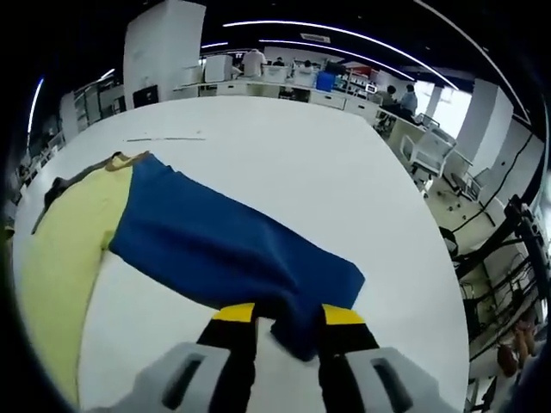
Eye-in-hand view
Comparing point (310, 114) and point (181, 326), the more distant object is point (310, 114).
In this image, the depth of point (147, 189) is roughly 8 in.
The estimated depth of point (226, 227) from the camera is 6 in.
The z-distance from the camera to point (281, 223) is 7 in.
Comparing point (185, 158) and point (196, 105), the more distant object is point (196, 105).
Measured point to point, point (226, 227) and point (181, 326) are 4 in apart.
